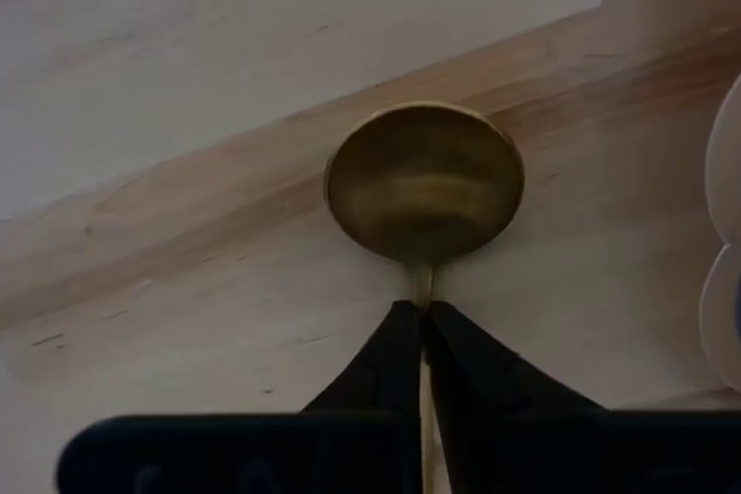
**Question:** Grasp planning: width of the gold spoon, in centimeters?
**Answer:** 3.5 cm.

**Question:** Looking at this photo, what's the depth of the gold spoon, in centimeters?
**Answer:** 8.9 cm.

